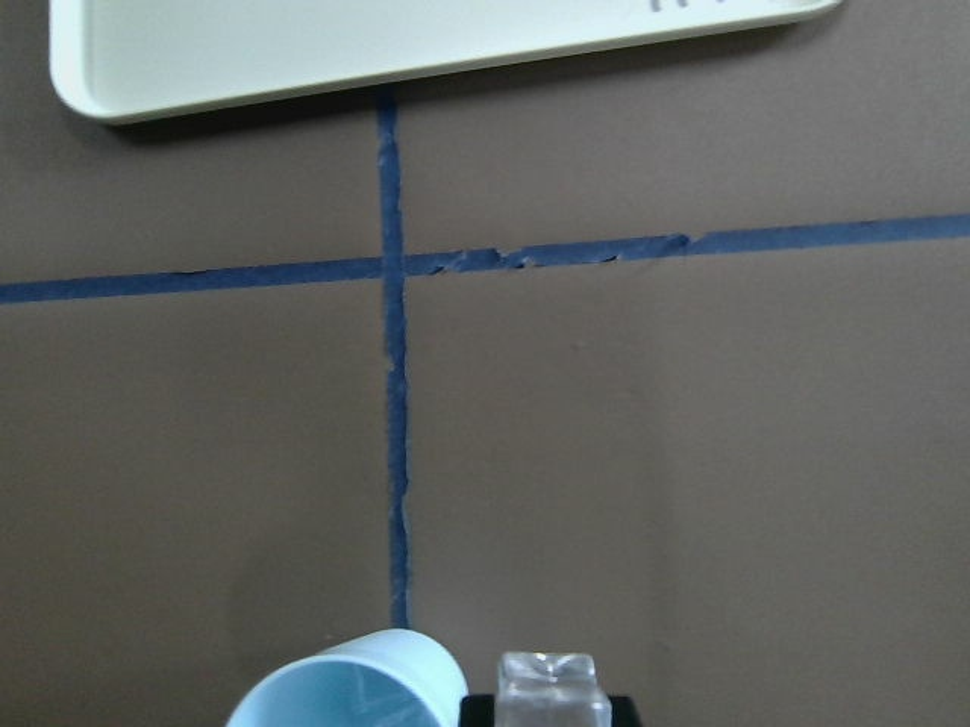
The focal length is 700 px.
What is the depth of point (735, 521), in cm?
28.5
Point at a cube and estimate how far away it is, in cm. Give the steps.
Pixel: (547, 683)
Edges: (497, 689), (602, 689)
Apparent span = 602 - 497 = 105 px
Actual span ≈ 2.2 cm
Distance = focal length * actual span / apparent span = 700 * 2.2 / 105 = 14.7 cm
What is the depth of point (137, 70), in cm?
34.2
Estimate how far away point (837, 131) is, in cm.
30.2
